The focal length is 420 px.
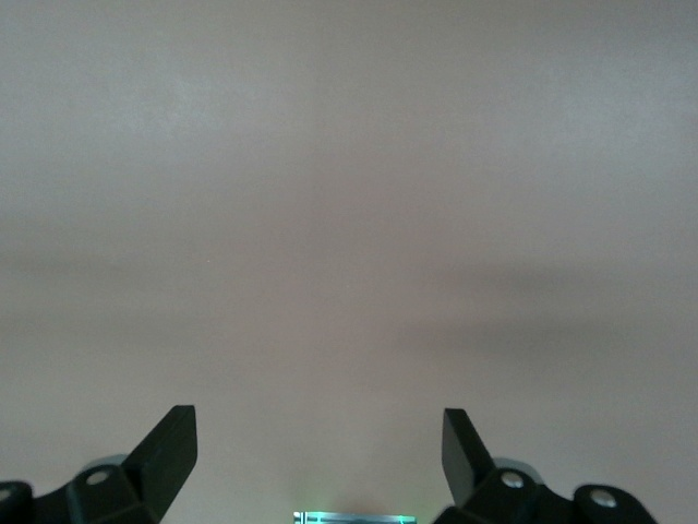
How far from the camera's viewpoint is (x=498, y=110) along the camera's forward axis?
0.530m

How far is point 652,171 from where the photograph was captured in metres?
0.545

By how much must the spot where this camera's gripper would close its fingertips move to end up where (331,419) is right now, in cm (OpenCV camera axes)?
(-2.0, 17.5, 47.0)

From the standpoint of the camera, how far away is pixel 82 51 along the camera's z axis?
0.520 metres

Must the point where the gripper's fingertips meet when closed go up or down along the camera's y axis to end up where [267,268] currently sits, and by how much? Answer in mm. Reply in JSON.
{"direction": "up", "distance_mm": 54}

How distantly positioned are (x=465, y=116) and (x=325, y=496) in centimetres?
60.0

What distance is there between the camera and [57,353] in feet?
2.015

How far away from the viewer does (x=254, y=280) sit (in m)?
0.585

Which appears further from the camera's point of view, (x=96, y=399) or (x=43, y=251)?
(x=96, y=399)

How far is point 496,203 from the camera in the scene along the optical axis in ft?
1.827

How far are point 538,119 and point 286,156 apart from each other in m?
0.325

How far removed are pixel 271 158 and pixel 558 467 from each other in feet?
2.060

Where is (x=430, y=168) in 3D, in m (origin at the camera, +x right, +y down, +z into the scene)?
(0.102, -0.123, 0.548)

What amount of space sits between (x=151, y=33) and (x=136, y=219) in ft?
0.770

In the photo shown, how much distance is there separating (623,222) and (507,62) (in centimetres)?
26.1

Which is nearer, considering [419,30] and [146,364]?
[419,30]

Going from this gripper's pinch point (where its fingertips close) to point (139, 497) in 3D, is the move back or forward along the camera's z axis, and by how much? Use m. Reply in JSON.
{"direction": "back", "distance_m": 0.052}

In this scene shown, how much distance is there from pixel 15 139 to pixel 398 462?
0.701 meters

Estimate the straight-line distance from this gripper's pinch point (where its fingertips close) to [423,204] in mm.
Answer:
431

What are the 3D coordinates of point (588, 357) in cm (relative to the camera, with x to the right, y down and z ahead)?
(34.2, 13.5, 60.5)

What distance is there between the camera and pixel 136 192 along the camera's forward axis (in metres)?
0.560

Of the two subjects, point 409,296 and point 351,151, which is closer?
point 351,151

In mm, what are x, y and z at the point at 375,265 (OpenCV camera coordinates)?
(33, 3, 578)

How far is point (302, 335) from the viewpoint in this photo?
603 millimetres

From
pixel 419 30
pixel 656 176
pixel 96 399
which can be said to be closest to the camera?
pixel 419 30

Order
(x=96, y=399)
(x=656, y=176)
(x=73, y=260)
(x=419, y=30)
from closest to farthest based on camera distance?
(x=419, y=30), (x=656, y=176), (x=73, y=260), (x=96, y=399)

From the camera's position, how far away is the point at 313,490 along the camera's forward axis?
66.3 centimetres
